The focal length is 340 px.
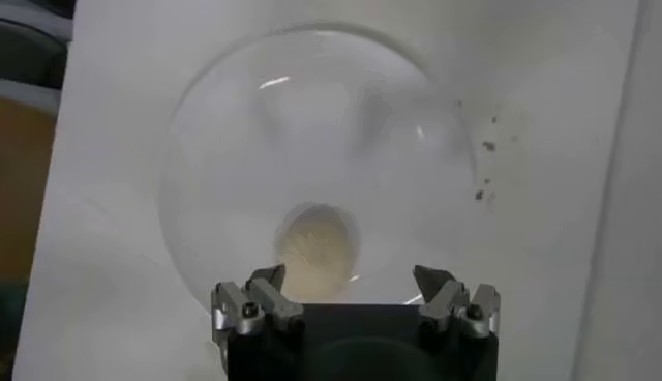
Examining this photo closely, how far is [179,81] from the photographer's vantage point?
0.338 metres

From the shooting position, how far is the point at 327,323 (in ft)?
0.494

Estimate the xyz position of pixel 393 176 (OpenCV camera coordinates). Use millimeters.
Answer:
(62, -16, 356)

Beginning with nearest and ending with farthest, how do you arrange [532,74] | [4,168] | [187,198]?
[187,198] < [532,74] < [4,168]

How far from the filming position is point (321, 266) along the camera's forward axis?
348 mm

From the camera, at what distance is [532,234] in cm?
38.2

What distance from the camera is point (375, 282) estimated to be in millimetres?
358

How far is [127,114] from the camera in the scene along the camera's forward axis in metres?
0.334

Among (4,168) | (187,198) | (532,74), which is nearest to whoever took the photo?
(187,198)

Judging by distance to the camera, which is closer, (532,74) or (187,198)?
(187,198)

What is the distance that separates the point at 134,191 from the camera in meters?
0.336

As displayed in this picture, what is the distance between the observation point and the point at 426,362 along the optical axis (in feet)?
0.411

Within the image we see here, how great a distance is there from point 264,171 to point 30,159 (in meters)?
1.112

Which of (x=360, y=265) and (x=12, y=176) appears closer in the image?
(x=360, y=265)

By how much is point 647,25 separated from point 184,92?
510mm

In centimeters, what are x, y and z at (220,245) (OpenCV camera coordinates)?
(-11.6, 5.5, 34.3)

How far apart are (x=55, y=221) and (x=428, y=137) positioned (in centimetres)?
38.0

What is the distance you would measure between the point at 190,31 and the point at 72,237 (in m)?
0.235

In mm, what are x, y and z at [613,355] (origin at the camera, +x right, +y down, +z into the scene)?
(293, 172, 354)

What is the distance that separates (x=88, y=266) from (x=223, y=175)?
162 millimetres

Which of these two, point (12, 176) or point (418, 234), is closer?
point (418, 234)

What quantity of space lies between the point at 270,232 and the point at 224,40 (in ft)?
0.654

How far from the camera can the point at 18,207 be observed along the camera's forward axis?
1.044 m
